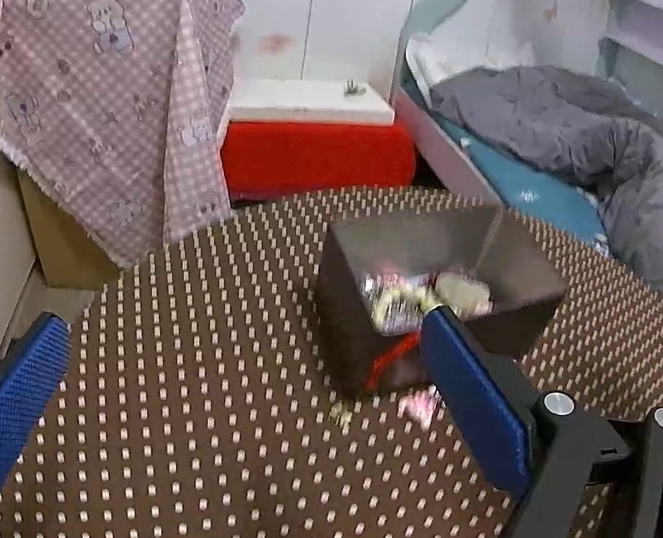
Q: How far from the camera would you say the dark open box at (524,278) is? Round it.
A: 30 cm
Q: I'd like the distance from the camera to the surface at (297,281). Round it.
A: 32 cm
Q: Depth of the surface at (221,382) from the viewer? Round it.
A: 25 cm
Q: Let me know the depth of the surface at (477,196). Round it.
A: 120 cm
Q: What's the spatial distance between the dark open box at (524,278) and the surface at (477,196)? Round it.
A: 96 cm
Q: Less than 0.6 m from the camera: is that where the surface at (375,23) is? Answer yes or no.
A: no
